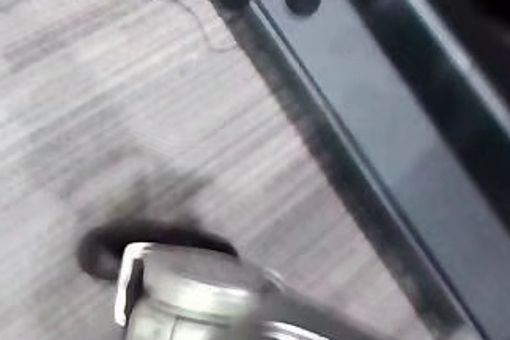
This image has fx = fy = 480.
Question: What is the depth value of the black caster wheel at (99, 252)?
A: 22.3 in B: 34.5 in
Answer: A

